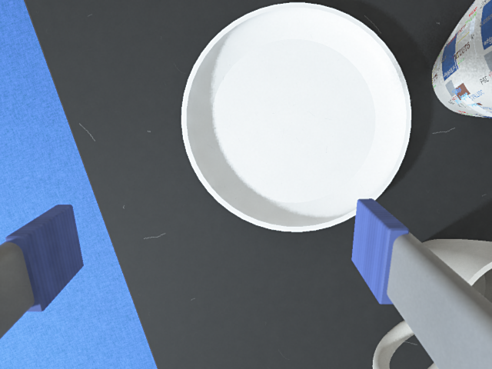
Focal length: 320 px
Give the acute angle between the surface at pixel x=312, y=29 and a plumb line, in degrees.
68
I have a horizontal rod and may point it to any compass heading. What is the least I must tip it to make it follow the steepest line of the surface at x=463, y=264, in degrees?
88
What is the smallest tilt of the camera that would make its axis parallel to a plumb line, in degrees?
2
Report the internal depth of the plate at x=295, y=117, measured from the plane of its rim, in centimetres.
1.3
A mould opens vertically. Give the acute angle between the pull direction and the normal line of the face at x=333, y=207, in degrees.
26
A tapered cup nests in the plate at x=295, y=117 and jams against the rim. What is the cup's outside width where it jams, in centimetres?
15.3
